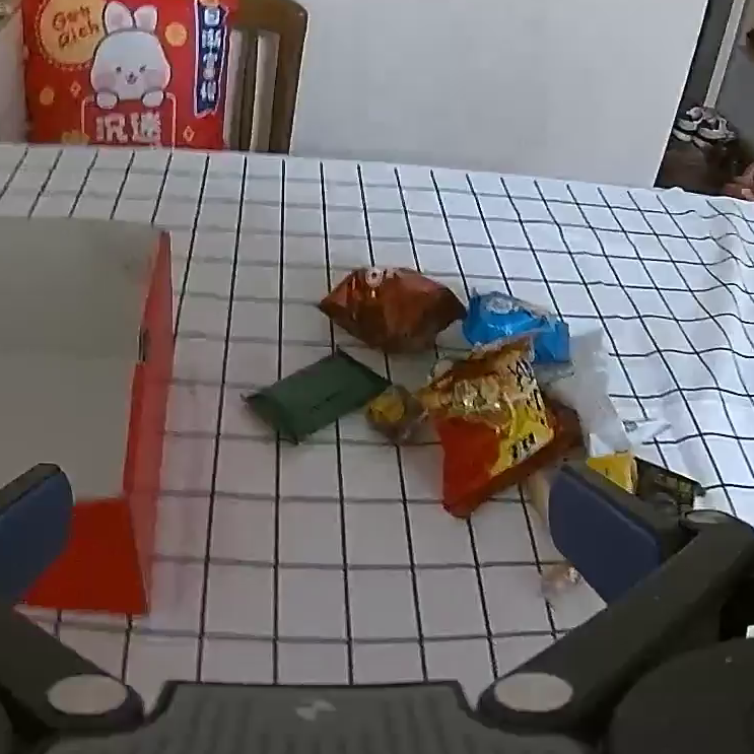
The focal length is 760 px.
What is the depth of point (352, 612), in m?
0.371
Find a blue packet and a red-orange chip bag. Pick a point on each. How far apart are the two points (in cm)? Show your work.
Blue packet: at (497, 316), depth ≈ 49.4 cm
Red-orange chip bag: at (390, 306), depth ≈ 50.0 cm
Gap in the image plane ≈ 7.2 cm
Depth gap = 50.0 - 49.4 = 0.6 cm
Straight-line distance = √(gap in the image plane² + depth gap²) = √(7.2² + 0.6²) = 7.2 cm
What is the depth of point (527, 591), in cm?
38.8
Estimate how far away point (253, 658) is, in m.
0.346
